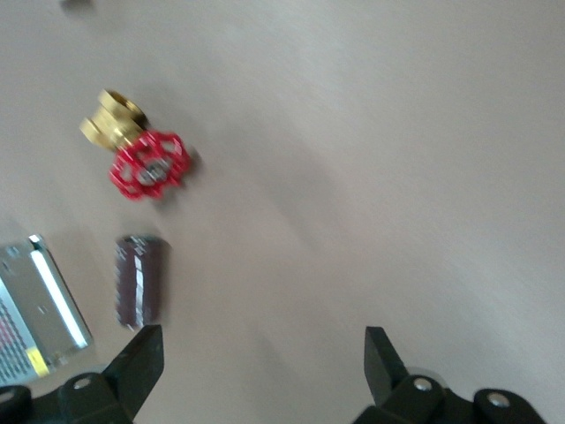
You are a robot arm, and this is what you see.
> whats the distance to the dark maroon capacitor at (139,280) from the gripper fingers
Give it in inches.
4.7 in
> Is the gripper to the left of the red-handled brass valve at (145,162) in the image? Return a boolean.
false
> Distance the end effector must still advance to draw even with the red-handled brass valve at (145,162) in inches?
1.9 in
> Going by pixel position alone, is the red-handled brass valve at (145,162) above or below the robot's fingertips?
above
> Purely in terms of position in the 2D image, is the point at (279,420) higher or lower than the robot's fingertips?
lower
